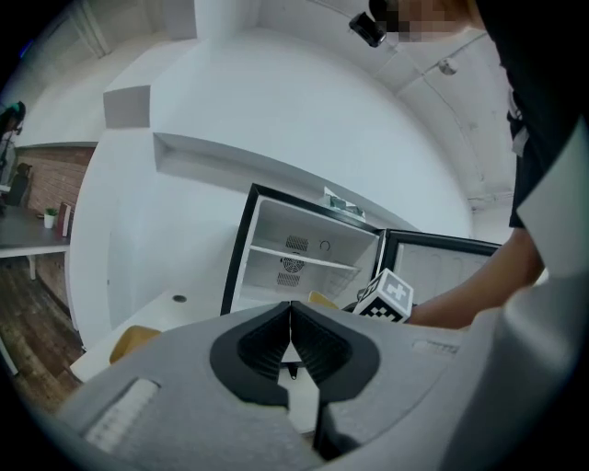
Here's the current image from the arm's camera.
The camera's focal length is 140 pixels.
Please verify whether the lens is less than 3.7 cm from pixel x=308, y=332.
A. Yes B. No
B.
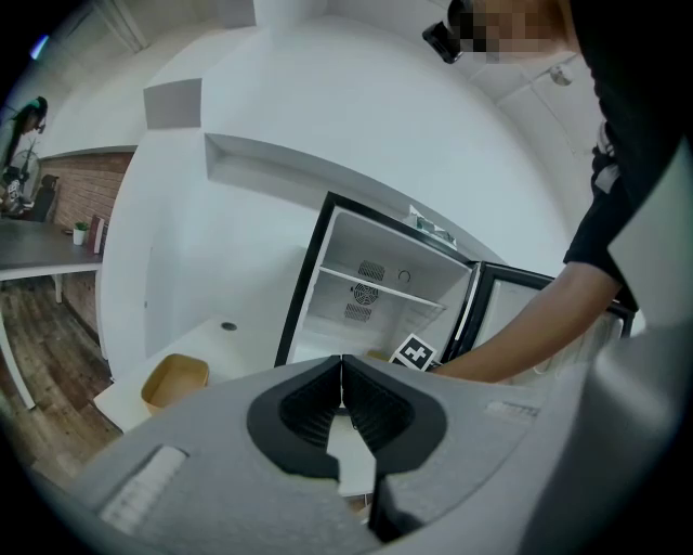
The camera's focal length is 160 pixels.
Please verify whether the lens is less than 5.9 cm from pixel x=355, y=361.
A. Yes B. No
B.
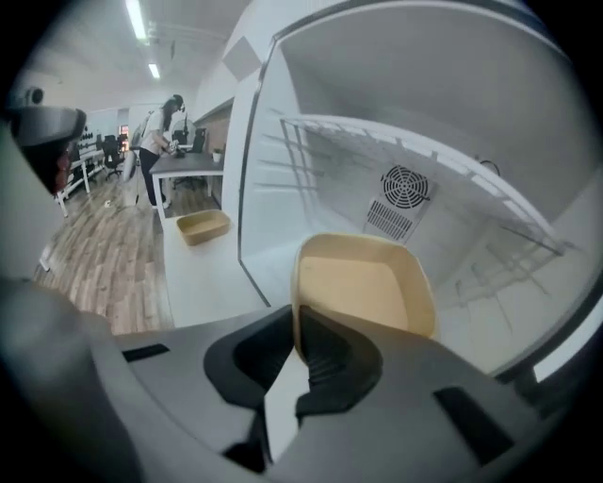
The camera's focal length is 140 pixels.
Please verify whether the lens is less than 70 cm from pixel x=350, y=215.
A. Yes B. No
A.
